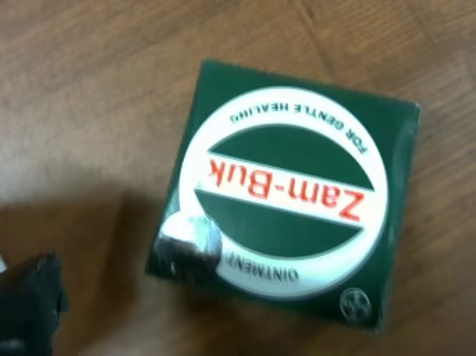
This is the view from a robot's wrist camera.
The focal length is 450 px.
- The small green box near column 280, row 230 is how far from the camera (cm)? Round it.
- about 12 cm
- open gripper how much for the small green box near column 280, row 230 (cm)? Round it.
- about 6 cm
